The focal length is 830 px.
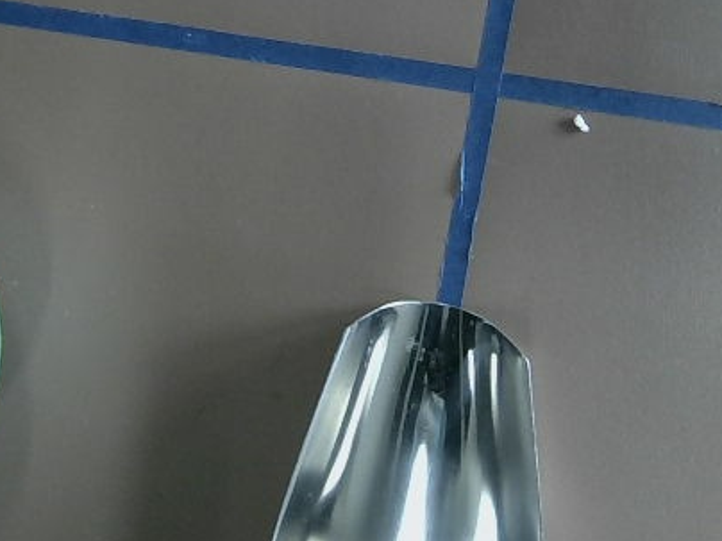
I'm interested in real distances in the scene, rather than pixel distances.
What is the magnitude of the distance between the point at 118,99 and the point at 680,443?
0.28 metres

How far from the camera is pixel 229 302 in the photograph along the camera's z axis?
0.35 meters

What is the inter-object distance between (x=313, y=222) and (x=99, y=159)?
9.9 cm

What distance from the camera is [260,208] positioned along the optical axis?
0.35 meters

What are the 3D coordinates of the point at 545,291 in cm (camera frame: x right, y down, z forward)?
(7.6, 0.9, 34.4)

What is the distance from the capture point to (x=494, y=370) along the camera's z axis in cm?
32.6

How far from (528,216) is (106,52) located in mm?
196

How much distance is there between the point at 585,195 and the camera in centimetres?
34.1

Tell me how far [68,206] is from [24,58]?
69 mm

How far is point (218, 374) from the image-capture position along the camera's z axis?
1.169 feet

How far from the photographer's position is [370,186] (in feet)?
1.15

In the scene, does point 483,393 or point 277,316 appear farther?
point 277,316

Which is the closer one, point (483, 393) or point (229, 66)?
point (483, 393)

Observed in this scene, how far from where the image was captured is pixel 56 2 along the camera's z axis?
1.178 ft

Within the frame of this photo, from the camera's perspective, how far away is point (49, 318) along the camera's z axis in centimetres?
36.2

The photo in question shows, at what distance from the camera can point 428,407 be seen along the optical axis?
32.1cm

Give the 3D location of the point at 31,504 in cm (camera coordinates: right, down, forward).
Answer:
(-14.4, 10.2, 36.3)

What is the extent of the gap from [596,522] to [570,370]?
0.205 feet

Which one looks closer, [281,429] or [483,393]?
[483,393]

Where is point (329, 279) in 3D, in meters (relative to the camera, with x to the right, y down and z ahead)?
(-0.013, 0.004, 0.351)

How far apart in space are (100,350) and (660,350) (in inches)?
9.29
